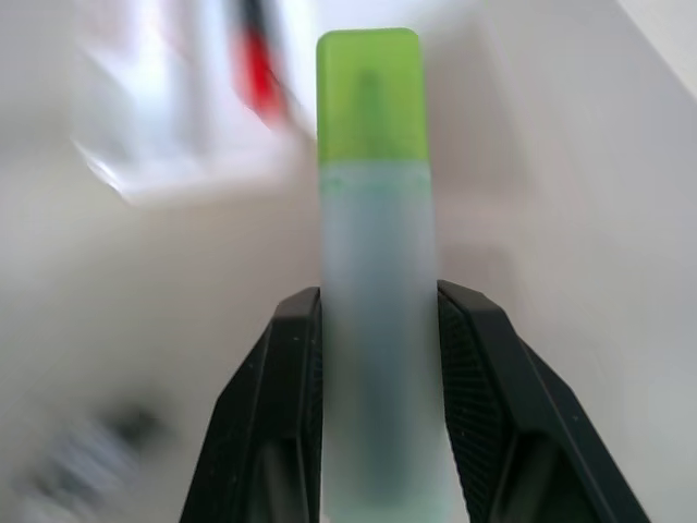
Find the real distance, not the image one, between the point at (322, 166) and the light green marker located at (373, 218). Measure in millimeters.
17
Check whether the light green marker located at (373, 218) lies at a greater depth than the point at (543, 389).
yes
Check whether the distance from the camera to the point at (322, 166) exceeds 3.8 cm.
yes
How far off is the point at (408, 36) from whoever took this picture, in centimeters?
9.6
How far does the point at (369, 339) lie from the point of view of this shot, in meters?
0.084
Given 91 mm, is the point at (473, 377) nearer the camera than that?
yes
